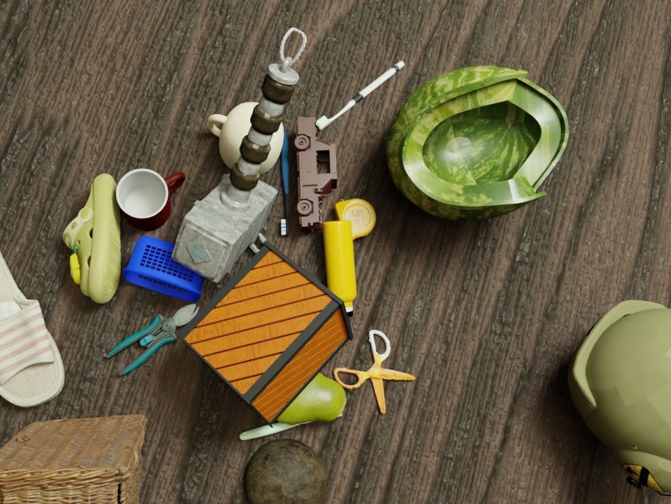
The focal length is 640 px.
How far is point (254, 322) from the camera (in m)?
0.80
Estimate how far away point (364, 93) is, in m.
1.04
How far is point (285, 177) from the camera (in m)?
1.00
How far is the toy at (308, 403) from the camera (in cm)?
92.7
